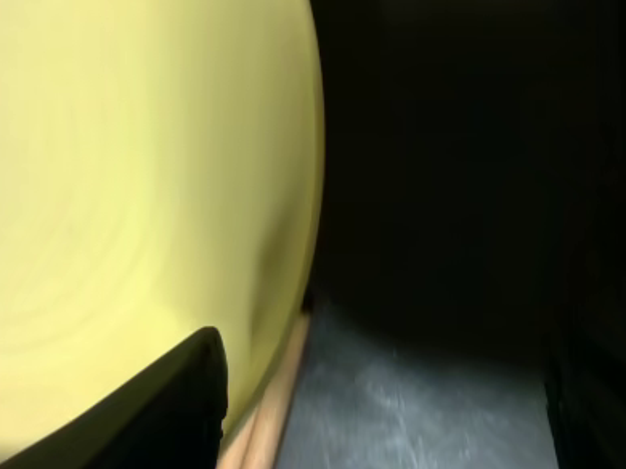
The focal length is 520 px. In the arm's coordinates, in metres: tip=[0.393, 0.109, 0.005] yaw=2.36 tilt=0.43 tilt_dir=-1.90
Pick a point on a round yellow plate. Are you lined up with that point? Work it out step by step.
Round yellow plate: at (97, 134)
Spot straight below the gripper: (388, 345)
Offset right in the image: about -0.063 m
Offset up in the image: about 0.044 m
Image right, in the arm's axes = (cos(yaw), sin(yaw)) = (cos(2.36), sin(2.36)) = (-0.710, 0.704)
Image up, in the arm's axes = (-sin(yaw), cos(yaw)) = (-0.704, -0.710)
Move = offset right * image right + offset up * image up = -0.063 * (-0.710, 0.704) + 0.044 * (-0.704, -0.710) = (0.014, -0.076) m
New position = tip + move = (0.393, 0.109) + (0.014, -0.076) = (0.407, 0.033) m
Length of the move = sqrt(0.014^2 + (-0.076)^2) = 0.077 m
Lined up (within 0.02 m)? 0.077 >= 0.02, so no
